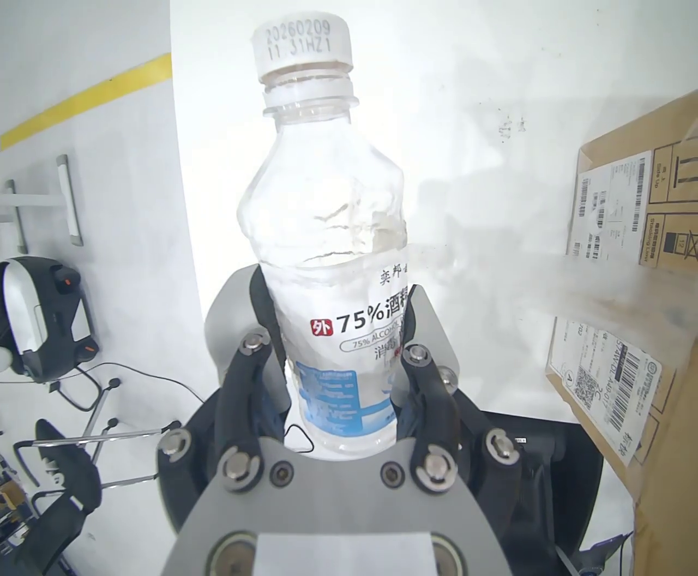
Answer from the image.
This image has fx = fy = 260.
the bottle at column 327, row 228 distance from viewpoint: 8.2 cm
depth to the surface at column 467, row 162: 25.7 cm
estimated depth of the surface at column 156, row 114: 102.6 cm
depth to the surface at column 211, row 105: 32.2 cm
